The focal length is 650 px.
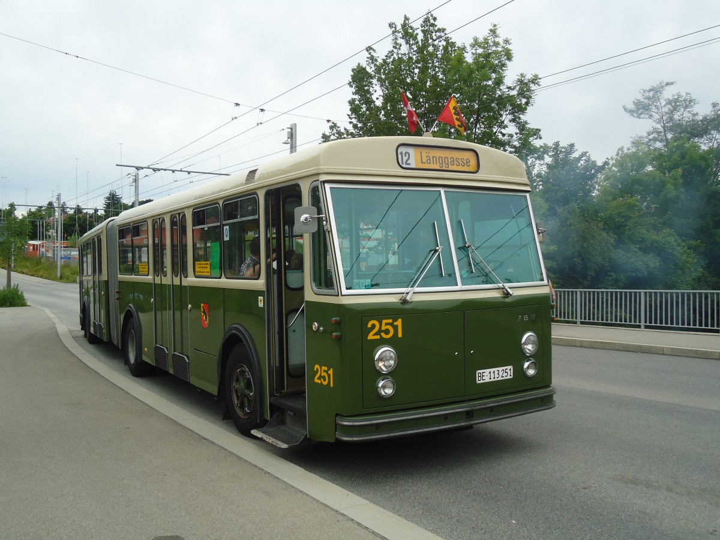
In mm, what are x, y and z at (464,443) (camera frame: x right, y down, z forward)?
(1010, 1676, 6312)

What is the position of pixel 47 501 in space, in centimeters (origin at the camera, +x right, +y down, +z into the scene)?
(-232, 172, 486)

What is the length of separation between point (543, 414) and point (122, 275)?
7529 millimetres

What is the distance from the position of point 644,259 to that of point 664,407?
23.0 meters

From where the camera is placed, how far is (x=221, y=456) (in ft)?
19.7

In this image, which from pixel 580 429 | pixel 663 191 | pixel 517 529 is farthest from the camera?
pixel 663 191

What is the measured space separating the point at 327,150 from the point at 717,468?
13.6 feet

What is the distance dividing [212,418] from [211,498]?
2.92 m

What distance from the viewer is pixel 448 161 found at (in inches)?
227

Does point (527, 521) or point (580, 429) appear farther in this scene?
point (580, 429)

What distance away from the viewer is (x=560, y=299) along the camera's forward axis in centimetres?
1819

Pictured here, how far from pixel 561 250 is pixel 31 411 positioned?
23.6 meters

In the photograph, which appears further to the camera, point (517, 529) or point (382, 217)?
point (382, 217)

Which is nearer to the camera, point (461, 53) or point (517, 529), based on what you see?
point (517, 529)

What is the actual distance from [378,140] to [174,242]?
4168 millimetres

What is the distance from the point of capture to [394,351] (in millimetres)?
5121

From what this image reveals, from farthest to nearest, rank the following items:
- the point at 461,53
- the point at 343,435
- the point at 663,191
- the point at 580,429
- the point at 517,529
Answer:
the point at 663,191 > the point at 461,53 > the point at 580,429 > the point at 343,435 > the point at 517,529

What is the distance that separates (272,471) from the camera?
5504 mm

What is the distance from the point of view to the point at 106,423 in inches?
289

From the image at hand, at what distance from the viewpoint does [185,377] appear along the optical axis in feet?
27.3

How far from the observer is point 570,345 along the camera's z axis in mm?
14508

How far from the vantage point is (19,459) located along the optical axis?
5.95 metres

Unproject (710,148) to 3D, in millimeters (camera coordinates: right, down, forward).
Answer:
(23156, -8023, 43188)
